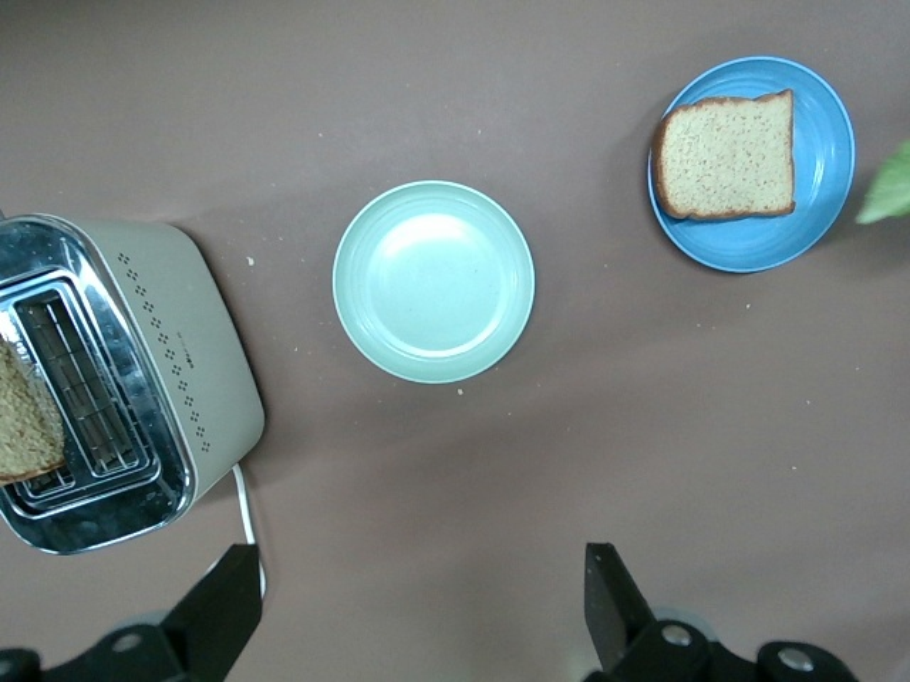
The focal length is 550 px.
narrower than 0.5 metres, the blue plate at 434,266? Yes
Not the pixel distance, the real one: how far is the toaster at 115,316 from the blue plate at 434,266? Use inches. 11.1 inches
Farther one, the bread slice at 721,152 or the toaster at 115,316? The bread slice
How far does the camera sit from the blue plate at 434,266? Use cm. 55.7 centimetres
